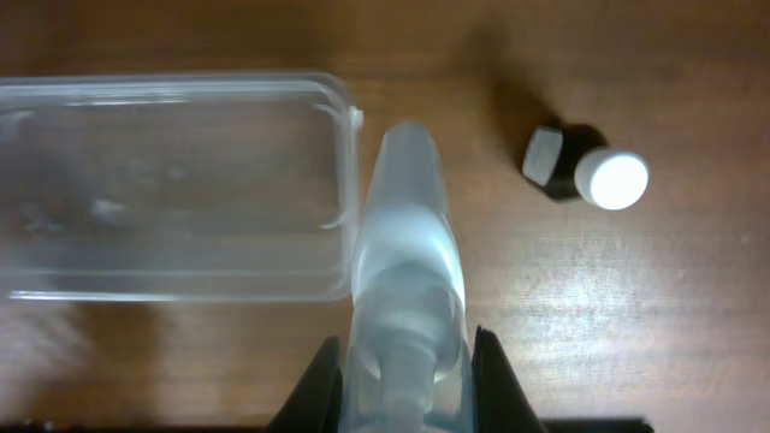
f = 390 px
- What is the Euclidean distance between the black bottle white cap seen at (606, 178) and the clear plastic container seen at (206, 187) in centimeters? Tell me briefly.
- Estimated: 29.3 cm.
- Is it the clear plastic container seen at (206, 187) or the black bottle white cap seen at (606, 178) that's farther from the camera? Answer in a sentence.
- The clear plastic container sits farther back.
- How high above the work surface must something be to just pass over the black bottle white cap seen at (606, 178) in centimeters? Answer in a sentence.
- It reaches 11.3 cm.
